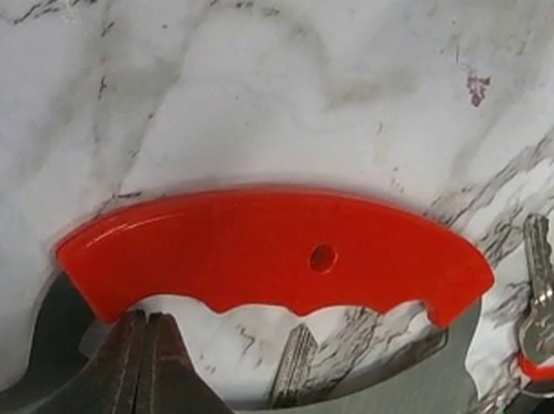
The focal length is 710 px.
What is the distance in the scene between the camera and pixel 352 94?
0.158 m

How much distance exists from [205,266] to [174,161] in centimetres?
2.4

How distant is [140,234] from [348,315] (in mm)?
67

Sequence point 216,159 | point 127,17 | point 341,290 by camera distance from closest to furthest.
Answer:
point 127,17, point 216,159, point 341,290

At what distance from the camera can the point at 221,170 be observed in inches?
5.78

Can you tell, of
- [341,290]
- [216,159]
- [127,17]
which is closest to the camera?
[127,17]

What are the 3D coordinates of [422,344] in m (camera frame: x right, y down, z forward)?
(0.040, 0.039, 0.204)

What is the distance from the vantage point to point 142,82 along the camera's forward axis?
0.130 meters

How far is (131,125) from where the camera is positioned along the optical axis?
0.432 feet

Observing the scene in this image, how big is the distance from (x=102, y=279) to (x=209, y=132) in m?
0.036

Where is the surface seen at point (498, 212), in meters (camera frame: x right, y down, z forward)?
(0.059, 0.002, 0.200)

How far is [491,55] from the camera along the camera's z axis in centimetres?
17.6

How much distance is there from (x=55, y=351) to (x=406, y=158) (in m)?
0.092

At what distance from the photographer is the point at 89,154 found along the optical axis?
129mm

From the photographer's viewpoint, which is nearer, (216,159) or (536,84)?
(216,159)

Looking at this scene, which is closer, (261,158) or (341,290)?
(261,158)

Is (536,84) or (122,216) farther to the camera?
(536,84)

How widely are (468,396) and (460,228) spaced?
2.41 inches

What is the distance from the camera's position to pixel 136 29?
0.125 m

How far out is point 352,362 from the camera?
0.191 metres

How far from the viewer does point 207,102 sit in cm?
13.9

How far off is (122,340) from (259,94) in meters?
0.057

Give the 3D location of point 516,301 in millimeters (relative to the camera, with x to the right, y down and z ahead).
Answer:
(70, 28, 220)
